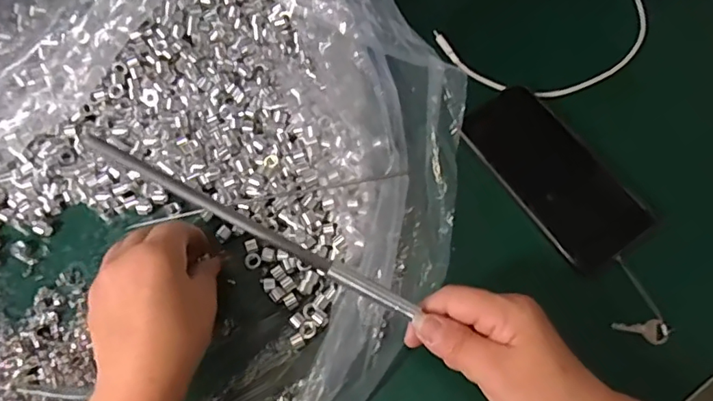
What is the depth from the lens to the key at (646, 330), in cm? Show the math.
Edges: (612, 323), (664, 343)
Physical size across the view ≈ 4.1 cm
Size in pixels = sqrt((664 - 612)^2 + (343 - 323)^2) = 56 px
Focal length ≈ 550 px
Distance from the camera = focal length * physical size / size in pixels = 550 * 4.1 / 56 = 40.3 cm
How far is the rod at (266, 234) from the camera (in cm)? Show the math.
Edges: (80, 139), (419, 312)
Physical size across the view ≈ 22.3 cm
Size in pixels = sqrt((419 - 80)^2 + (312 - 139)^2) = 381 px
Distance from the camera = focal length * physical size / size in pixels = 550 * 22.3 / 381 = 32.2 cm
